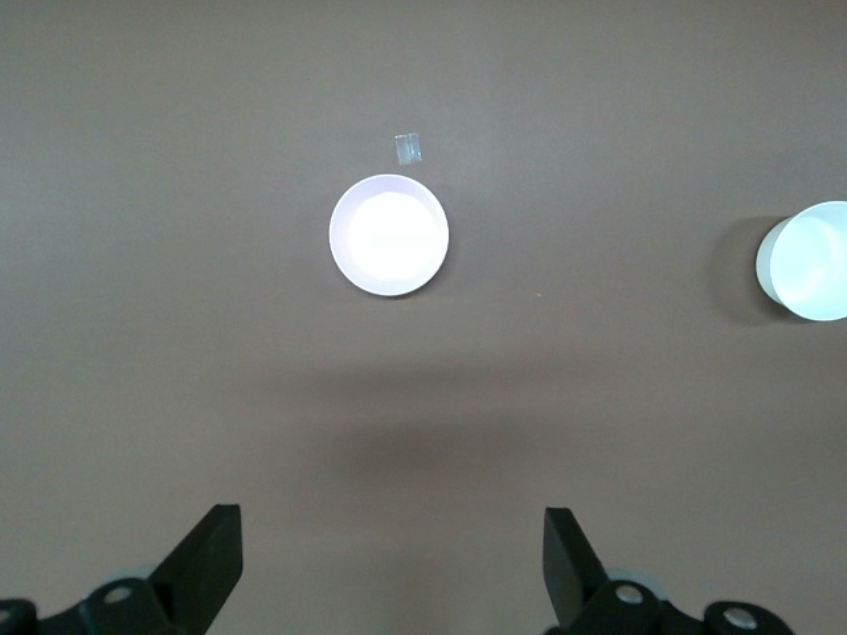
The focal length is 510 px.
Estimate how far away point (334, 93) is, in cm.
53.0
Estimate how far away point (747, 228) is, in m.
0.542
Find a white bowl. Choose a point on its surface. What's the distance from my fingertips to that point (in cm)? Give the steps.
Where the fingertips would meet: pixel (395, 517), depth ≈ 16.4 cm
White bowl: pixel (807, 261), depth ≈ 53.8 cm
Ahead = object depth - fingertip depth = 53.8 - 16.4 = 37.4 cm
Right of the fingertips ≈ 41.3 cm
Down from the fingertips ≈ -12.8 cm
Total distance = √(ahead² + right² + down²) = √(37.4² + 41.3² + (-12.8)²) = 57.2 cm
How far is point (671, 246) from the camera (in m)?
0.546
